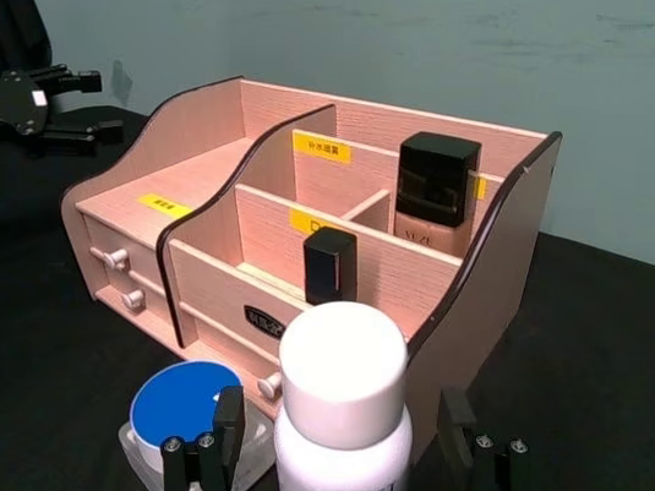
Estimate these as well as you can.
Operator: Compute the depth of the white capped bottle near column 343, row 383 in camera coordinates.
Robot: 12.2 cm.
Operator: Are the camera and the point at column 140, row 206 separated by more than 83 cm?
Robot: No.
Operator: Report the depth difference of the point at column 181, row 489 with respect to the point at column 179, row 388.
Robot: -11.1 cm.
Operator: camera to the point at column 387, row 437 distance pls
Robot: 13.6 cm.
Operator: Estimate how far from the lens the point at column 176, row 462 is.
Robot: 13.0 cm.
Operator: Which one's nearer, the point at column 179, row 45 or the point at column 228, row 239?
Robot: The point at column 228, row 239.
